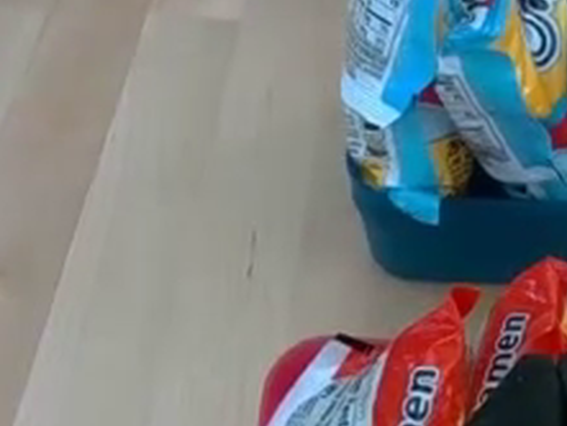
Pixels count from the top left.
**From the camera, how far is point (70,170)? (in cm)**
39.4 cm

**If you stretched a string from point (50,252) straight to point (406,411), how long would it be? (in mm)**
217 mm

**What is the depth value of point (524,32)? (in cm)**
25.0 cm

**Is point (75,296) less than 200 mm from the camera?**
no

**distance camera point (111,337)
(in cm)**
34.3 cm

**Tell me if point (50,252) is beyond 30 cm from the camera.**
yes

